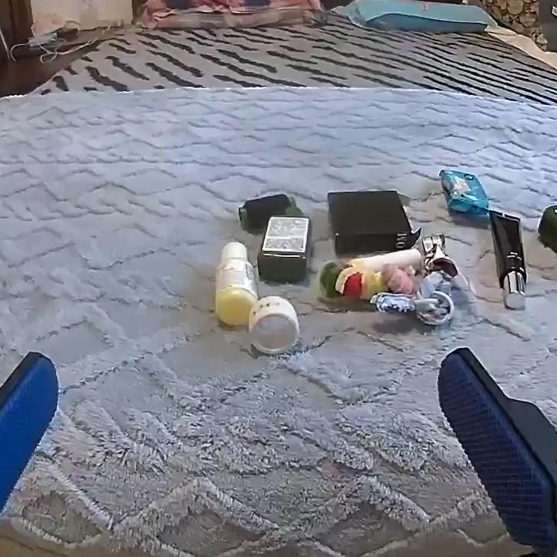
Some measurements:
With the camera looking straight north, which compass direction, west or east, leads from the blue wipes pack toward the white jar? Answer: west
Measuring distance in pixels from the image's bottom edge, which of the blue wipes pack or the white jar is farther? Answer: the blue wipes pack
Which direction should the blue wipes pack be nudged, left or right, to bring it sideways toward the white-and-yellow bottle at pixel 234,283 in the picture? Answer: left
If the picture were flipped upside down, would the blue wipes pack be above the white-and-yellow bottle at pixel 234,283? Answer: no
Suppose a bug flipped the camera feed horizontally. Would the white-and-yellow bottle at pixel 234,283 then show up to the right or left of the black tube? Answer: right
